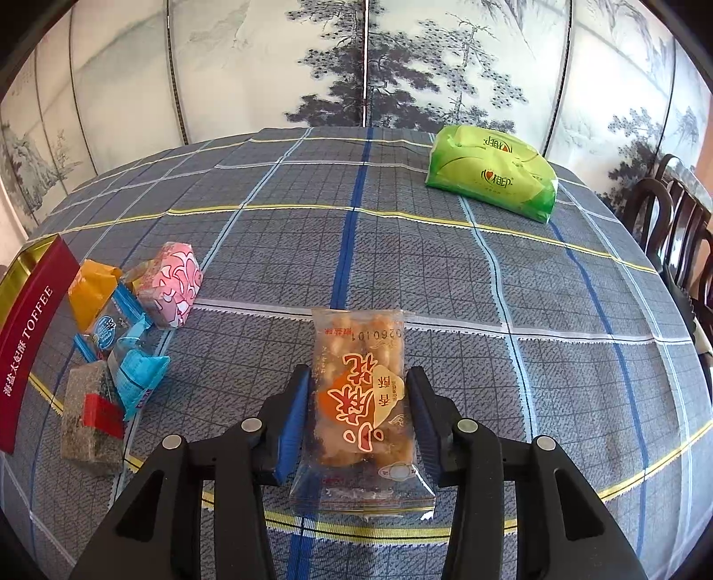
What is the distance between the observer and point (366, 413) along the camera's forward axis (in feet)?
0.319

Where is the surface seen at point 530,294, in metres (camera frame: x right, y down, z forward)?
(0.122, -0.006, 0.166)

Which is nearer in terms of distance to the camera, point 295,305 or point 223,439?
point 223,439

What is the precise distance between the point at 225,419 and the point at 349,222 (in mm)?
164

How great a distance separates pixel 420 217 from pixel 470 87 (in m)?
0.501

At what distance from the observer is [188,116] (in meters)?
0.498

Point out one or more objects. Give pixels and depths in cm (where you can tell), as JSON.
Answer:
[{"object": "clear fried-snack packet", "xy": [361, 402]}, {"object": "tablecloth", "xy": [446, 277], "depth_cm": 17.3}]

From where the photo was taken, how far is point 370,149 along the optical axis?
0.325 m

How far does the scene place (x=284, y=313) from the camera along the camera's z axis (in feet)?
0.501

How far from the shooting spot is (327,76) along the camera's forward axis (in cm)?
43.4

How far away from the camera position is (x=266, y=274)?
17.3 cm

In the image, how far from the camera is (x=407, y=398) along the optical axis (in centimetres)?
10.1

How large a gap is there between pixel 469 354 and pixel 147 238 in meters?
0.289

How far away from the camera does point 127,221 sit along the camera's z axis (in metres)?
0.234

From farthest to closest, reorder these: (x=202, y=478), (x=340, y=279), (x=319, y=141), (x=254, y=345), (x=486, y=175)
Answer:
(x=319, y=141) → (x=486, y=175) → (x=340, y=279) → (x=254, y=345) → (x=202, y=478)

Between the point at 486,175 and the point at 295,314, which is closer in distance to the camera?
the point at 295,314

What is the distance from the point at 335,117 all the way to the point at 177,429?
24.58 inches

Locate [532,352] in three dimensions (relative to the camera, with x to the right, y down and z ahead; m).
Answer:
(0.103, 0.030, 0.136)
